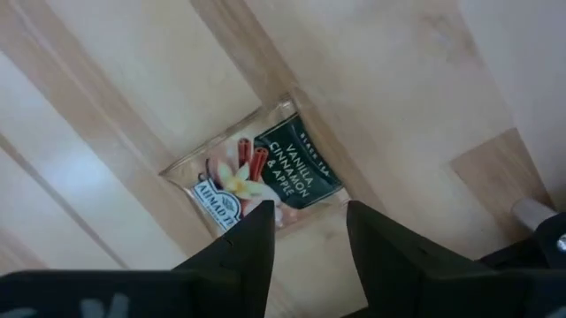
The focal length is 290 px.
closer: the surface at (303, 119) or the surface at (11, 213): the surface at (303, 119)
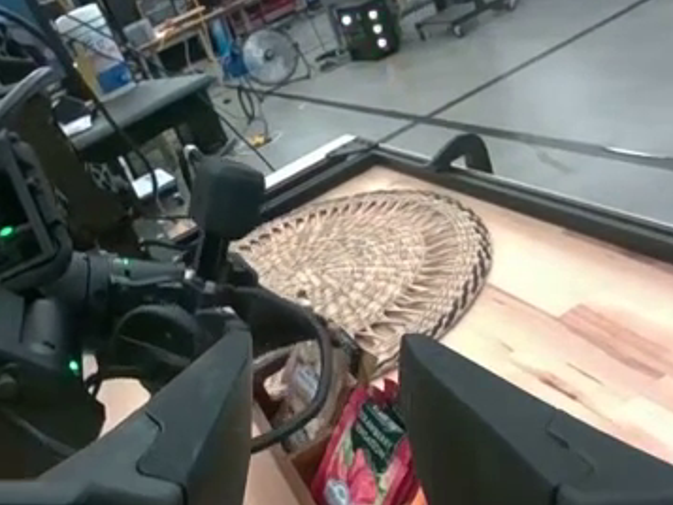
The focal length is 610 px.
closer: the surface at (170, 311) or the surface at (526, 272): the surface at (170, 311)
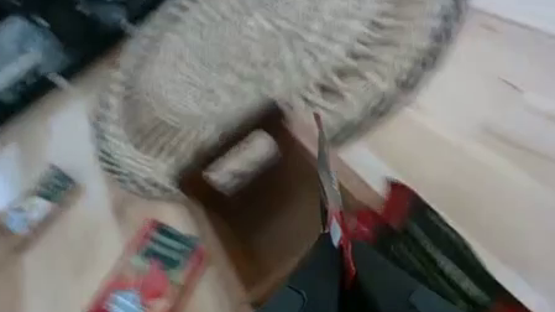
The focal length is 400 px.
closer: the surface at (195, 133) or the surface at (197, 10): the surface at (195, 133)
